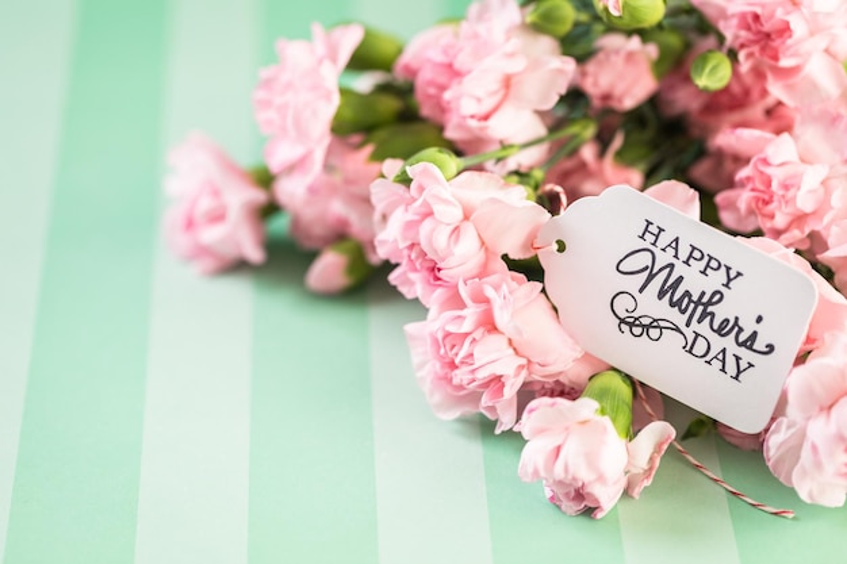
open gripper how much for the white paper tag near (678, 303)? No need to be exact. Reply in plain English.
To grasp the white paper tag near (678, 303), the gripper must open about 4cm.
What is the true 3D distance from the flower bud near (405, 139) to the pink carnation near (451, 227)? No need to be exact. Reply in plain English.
The segment joining the flower bud near (405, 139) and the pink carnation near (451, 227) has a length of 7cm.
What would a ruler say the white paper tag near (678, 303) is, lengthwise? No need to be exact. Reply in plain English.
End to end, the white paper tag near (678, 303) spans about 7cm.
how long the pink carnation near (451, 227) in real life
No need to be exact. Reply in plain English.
The maximum extent of the pink carnation near (451, 227) is roughly 4cm.
